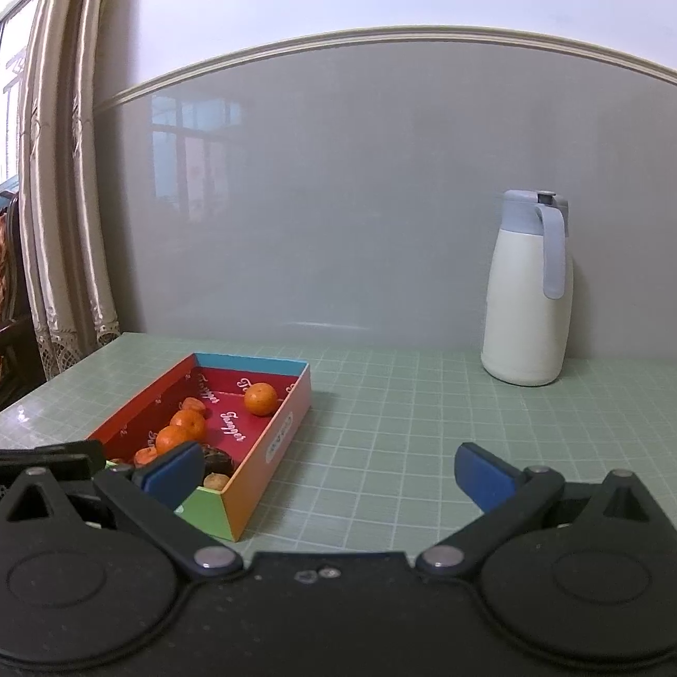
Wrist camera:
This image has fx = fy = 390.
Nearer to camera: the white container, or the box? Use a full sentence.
The nearer to the camera, of the white container and the box, is the white container.
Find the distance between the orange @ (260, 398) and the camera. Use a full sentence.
The camera sees the orange @ (260, 398) at a depth of 44.1 cm.
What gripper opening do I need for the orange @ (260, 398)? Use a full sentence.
To grasp the orange @ (260, 398), the gripper must open about 4.0 cm.
